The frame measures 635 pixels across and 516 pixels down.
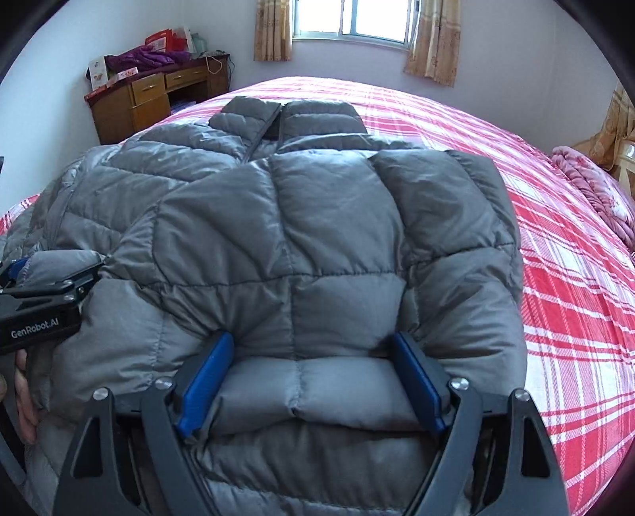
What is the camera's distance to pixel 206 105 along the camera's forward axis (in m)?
0.465

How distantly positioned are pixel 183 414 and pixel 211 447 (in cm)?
2.5

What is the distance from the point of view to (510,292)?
9.7 cm

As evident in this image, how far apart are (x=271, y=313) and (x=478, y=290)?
98mm

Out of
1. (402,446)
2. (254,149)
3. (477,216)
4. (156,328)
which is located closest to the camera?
(402,446)

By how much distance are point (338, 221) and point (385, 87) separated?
203.5 centimetres

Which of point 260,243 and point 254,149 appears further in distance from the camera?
point 254,149

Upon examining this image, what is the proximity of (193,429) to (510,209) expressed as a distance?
22.0 centimetres

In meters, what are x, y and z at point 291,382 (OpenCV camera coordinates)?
(-0.007, 0.043, 0.087)

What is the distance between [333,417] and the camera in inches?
2.92

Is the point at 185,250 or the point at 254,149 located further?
the point at 254,149

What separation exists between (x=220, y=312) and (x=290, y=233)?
0.049 m

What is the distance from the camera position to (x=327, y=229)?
117mm

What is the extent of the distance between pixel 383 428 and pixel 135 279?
13.5 centimetres

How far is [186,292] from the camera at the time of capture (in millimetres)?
106

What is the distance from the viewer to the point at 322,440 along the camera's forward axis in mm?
71

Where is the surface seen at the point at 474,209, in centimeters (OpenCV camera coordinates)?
(10.3, -3.8, 12.3)

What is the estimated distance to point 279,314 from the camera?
0.104 metres

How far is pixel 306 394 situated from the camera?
3.16 inches

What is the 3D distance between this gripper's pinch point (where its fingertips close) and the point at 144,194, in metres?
0.171

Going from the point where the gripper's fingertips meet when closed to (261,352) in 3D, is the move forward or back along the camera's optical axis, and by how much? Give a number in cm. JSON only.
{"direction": "back", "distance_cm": 2.5}

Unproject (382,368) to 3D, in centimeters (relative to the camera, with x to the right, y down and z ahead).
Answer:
(3.1, 4.1, 9.5)

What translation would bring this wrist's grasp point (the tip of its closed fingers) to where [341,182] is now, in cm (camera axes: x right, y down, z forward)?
(1.7, -8.6, 0.1)

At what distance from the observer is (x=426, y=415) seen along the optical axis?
63 millimetres

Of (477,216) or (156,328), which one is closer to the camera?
(156,328)

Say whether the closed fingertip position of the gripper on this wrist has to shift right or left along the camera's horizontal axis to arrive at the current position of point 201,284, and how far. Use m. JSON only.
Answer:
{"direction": "left", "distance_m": 0.053}

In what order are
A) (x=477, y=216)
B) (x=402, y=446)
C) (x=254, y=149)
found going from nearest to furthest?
(x=402, y=446), (x=477, y=216), (x=254, y=149)
